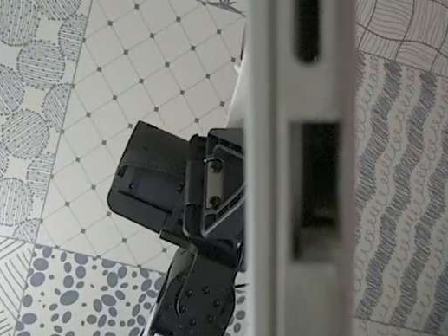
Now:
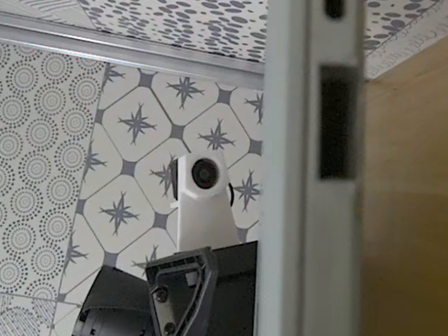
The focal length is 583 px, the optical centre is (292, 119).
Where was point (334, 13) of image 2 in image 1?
moved
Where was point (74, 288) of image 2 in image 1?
out of view
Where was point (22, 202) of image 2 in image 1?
out of view
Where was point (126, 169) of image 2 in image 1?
out of view
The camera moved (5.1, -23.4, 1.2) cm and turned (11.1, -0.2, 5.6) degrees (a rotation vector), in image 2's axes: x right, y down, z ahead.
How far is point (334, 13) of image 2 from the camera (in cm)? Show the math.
In image 1: it moved, so can't triangulate
Depth by eye ≈ 6.3 cm
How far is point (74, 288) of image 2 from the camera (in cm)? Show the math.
In image 1: out of view, so can't triangulate
Depth by eye ≈ 78.0 cm
